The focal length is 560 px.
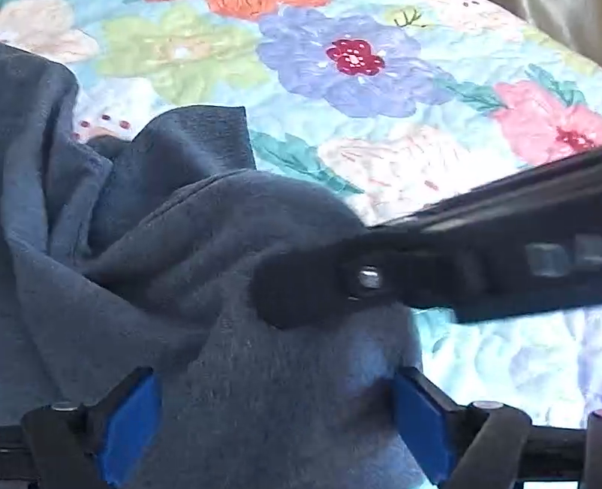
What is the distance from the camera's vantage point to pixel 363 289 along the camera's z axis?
0.387 feet

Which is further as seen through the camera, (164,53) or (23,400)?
(164,53)

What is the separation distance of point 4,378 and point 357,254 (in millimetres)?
164

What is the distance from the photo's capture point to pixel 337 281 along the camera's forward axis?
0.404 feet

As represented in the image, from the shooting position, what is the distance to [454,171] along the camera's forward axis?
0.357 m

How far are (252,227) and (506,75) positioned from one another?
40.0cm

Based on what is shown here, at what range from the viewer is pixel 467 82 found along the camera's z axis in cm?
45.5

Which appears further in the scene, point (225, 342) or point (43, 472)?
point (225, 342)

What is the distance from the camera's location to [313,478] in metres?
0.141

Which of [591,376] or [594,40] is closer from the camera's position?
[591,376]

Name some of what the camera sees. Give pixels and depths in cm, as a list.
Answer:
- floral bed quilt (338,83): 40.6 cm

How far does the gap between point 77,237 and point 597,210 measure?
20.4cm

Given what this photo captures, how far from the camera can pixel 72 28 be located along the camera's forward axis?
39.1cm

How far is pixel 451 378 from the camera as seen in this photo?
25.1 centimetres

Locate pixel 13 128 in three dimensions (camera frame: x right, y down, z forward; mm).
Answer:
(-154, -63, 270)

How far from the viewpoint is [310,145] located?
352 millimetres

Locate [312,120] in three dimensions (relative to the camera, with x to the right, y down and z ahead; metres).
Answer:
(0.008, -0.083, 0.370)

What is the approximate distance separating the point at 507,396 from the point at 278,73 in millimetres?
273
